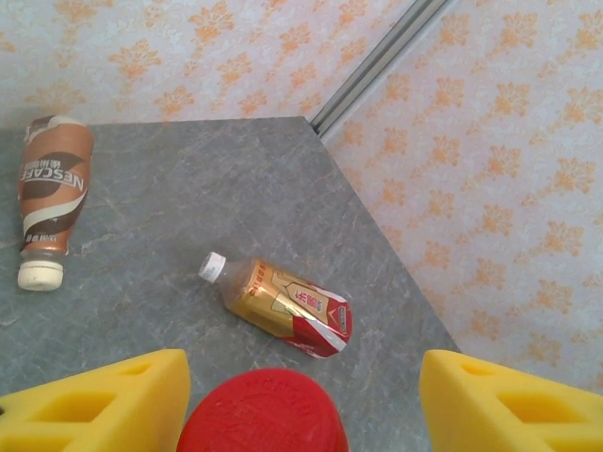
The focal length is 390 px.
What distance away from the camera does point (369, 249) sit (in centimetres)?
66.3

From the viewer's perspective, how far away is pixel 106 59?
16.03 inches

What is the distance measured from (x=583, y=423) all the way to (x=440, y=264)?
2.236 ft

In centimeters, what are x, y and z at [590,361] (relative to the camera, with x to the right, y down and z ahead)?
(42.9, 20.1, 58.3)

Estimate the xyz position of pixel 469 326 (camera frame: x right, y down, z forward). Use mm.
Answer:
(296, 177, 694)

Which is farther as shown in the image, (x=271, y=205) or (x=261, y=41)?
(x=271, y=205)

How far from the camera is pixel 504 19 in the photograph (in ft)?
1.849

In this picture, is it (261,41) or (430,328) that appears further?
(430,328)

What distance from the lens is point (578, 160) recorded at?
54.1 centimetres

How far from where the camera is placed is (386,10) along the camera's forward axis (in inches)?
23.65

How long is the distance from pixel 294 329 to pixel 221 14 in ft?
1.184

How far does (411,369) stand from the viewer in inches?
22.51

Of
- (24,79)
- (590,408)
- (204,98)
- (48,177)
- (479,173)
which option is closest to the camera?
(590,408)

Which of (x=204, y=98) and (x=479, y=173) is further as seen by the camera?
(x=479, y=173)

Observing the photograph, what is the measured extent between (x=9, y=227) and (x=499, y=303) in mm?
680

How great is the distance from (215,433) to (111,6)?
1.346 ft

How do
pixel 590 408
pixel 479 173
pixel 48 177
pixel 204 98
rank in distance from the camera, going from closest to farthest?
pixel 590 408 → pixel 48 177 → pixel 204 98 → pixel 479 173

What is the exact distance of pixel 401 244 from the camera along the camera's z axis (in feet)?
2.474

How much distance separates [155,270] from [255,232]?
151 millimetres

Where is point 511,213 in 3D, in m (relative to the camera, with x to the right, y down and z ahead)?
(0.329, -0.020, 0.614)

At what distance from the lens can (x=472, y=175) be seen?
0.642 m

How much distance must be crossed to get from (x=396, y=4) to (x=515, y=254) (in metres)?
0.432

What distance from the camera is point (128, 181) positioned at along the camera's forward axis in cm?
45.8
